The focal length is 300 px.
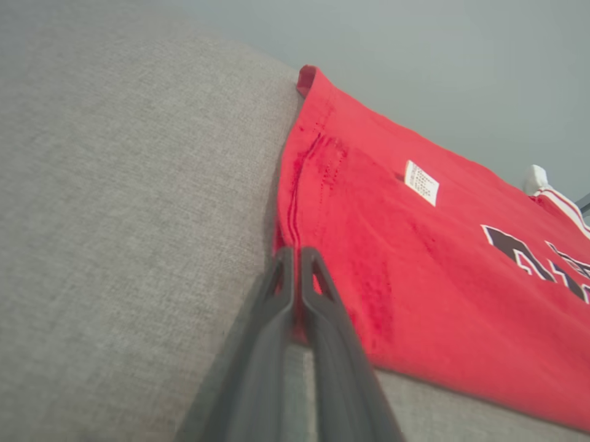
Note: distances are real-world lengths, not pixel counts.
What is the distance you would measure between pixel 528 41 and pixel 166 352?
620mm

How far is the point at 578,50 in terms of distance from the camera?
0.43m

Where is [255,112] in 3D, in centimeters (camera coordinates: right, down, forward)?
(-2.4, -6.5, 18.2)

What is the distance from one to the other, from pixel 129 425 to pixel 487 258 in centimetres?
16.1

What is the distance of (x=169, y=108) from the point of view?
15.1 cm

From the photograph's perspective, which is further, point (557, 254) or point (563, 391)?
point (557, 254)

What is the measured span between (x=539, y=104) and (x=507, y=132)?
0.07 m

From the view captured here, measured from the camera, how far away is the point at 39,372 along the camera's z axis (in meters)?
0.07

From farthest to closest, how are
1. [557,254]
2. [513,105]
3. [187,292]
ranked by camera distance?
[513,105]
[557,254]
[187,292]

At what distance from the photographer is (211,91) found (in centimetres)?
17.8

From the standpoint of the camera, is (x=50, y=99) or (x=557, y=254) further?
(x=557, y=254)

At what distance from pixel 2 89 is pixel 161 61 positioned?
85mm

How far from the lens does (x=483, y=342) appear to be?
122 millimetres

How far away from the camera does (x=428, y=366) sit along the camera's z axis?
0.354ft

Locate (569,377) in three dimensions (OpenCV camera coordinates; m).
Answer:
(0.124, 0.072, 0.130)

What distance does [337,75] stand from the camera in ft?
1.73

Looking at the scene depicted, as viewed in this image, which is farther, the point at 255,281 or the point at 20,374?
the point at 255,281

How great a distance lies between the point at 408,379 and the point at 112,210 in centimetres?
12.0

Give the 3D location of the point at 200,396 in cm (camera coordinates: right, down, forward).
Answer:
(-2.5, 4.7, 8.2)

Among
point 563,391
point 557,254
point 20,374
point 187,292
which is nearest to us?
point 20,374

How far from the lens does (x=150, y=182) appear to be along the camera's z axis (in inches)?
4.65

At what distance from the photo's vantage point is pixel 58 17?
17.1 cm

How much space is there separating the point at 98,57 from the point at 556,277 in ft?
0.97
